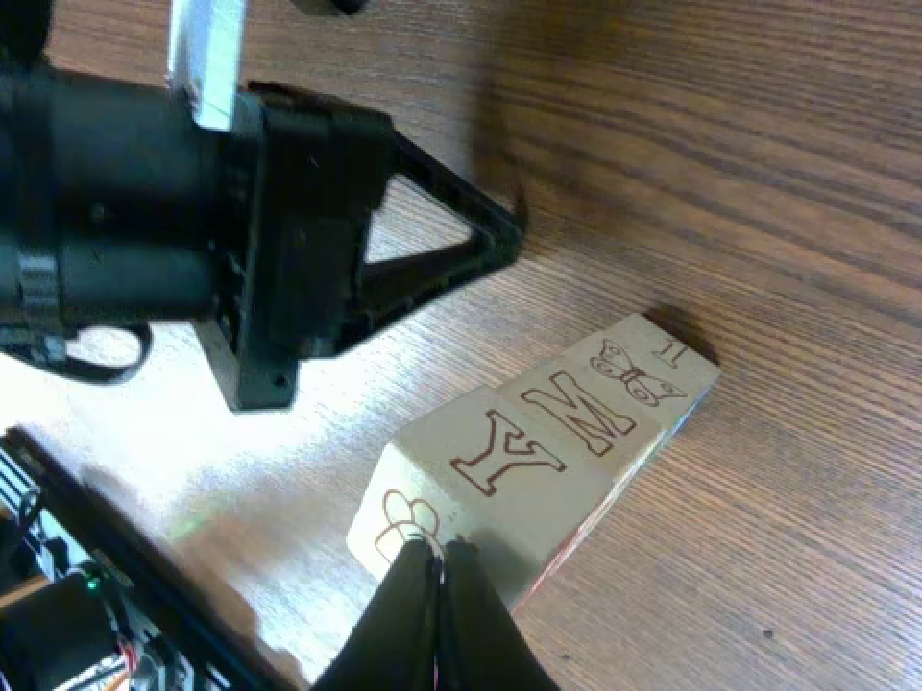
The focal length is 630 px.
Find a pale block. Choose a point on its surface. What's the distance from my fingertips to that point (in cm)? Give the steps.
Where the fingertips would meet: pixel (434, 572), depth ≈ 9.5 cm
Pale block: pixel (483, 480), depth ≈ 10.2 cm
Forward = object depth - fingertip depth = 10.2 - 9.5 = 0.7 cm
Right of the fingertips ≈ 0.8 cm
Down from the fingertips ≈ -1.2 cm
Total distance = √(forward² + right² + down²) = √(0.7² + 0.8² + (-1.2)²) = 1.6 cm
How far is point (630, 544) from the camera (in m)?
0.215
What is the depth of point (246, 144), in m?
0.126
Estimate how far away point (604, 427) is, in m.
0.132
